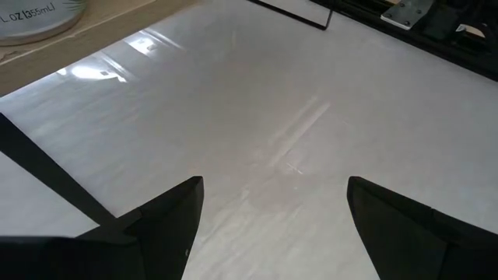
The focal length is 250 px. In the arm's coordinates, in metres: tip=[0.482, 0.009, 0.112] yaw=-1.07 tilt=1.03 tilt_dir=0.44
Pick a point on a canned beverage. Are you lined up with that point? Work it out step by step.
Canned beverage: at (35, 19)
Going straight down, the gripper lands at: (250, 258)
Error right in the picture ≈ -0.102 m
Error up in the picture ≈ 0.048 m
Picture right, in the arm's axes = (cos(yaw), sin(yaw)) = (cos(-1.07), sin(-1.07)) = (0.480, -0.877)
Picture up, in the arm's axes = (-sin(yaw), cos(yaw)) = (0.877, 0.480)
Move = error right × picture right + error up × picture up = -0.102 × (0.480, -0.877) + 0.048 × (0.877, 0.480) = (-0.007, 0.112) m
New position = tip + move = (0.482, 0.009) + (-0.007, 0.112) = (0.475, 0.121) m
Distance to move = √((-0.007)² + 0.112²) = 0.112 m
Lined up (within 0.02 m)? 0.112 ≥ 0.02, so no
